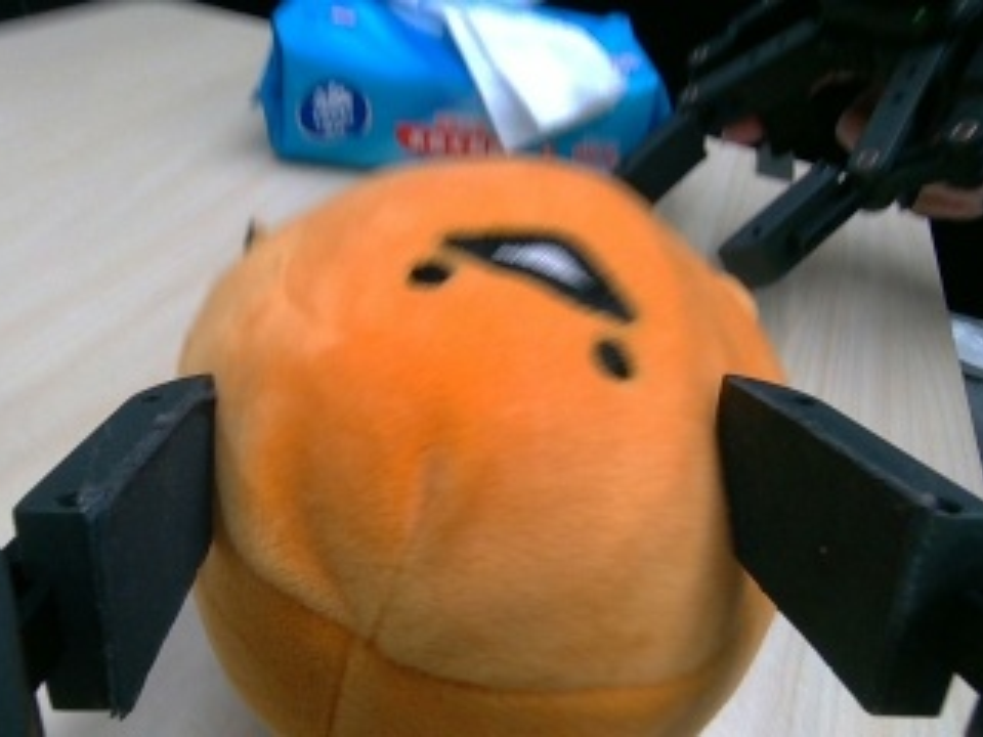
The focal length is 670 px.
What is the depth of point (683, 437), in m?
0.084
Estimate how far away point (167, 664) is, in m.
0.153
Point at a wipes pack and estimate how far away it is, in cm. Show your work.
Pixel: (446, 78)
Opposite edges: (262, 84), (661, 84)
Size in pixels = 661 - 262 = 399 px
Actual size ≈ 19.1 cm
Depth = focal length · actual size / size in pixels = 670 · 19.1 / 399 = 32.1 cm
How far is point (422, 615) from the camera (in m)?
0.074
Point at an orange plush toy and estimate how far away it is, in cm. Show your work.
Pixel: (471, 342)
Opposite edges: (219, 448), (714, 448)
Size in pixels = 714 - 219 = 495 px
Actual size ≈ 6.5 cm
Depth = focal length · actual size / size in pixels = 670 · 6.5 / 495 = 8.8 cm
